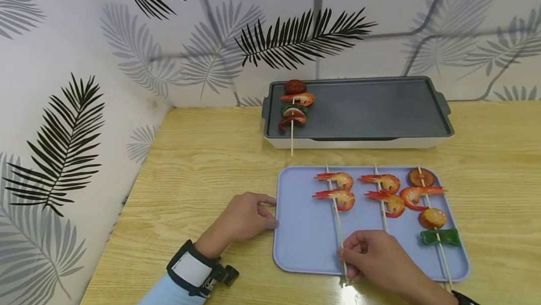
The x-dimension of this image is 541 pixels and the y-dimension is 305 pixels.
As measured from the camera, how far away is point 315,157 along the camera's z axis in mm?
568

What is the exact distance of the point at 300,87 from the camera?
58.1cm

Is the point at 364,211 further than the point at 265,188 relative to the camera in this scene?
No

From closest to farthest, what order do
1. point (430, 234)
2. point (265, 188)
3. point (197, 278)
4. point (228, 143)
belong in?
1. point (197, 278)
2. point (430, 234)
3. point (265, 188)
4. point (228, 143)

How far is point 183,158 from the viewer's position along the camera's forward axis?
2.015 feet

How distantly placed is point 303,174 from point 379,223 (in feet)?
0.56

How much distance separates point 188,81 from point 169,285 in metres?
0.46

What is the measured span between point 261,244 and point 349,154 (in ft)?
0.91

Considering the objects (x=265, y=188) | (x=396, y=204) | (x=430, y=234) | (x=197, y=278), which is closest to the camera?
(x=197, y=278)

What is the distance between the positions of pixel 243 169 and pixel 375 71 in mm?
384

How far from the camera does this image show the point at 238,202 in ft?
1.41

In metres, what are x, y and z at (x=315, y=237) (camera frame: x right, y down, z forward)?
(0.078, 0.163, 0.455)

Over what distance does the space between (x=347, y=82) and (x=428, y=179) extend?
0.30 m

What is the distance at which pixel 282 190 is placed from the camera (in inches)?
20.19

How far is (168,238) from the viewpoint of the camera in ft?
1.63

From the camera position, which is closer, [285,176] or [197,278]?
[197,278]

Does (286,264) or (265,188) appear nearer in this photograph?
(286,264)

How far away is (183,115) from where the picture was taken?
702mm

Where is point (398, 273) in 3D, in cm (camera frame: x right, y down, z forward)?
(16.3, 16.9, 33.3)

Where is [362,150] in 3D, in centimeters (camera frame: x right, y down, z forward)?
(19.9, -0.4, 56.5)

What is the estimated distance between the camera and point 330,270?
16.96 inches

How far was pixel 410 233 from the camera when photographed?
45.2 cm

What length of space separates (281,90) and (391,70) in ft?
0.81
